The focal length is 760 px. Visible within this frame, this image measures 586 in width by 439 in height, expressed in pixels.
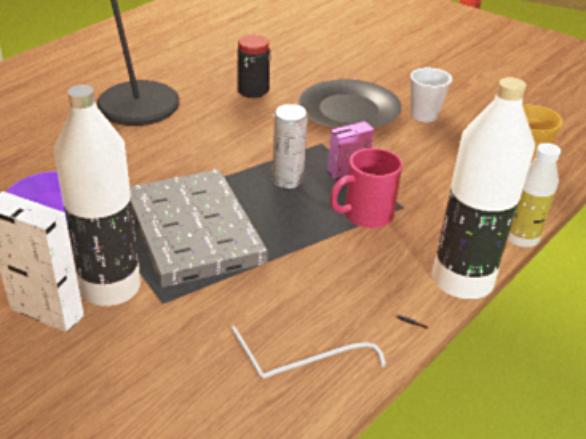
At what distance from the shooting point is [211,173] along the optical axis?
4.153 feet

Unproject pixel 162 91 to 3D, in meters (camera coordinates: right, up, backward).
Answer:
(-0.261, 0.254, -1.502)

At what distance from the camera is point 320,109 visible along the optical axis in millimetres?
1494

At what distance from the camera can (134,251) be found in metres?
1.032

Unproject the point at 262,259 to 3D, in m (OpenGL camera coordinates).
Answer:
(-0.046, -0.059, -1.120)

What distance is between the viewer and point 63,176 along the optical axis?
0.922 m

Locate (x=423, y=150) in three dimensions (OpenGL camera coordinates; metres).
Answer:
(0.233, 0.123, -1.396)

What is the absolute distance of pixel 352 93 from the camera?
5.080 ft

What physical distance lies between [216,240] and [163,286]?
4.30 inches

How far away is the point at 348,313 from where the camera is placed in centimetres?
105.3

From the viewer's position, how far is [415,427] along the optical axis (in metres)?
1.930

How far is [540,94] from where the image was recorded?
1.577 meters

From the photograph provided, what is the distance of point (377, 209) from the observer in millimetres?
1187

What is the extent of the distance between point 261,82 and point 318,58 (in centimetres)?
22.6

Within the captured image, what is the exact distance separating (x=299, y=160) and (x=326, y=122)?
0.214 m
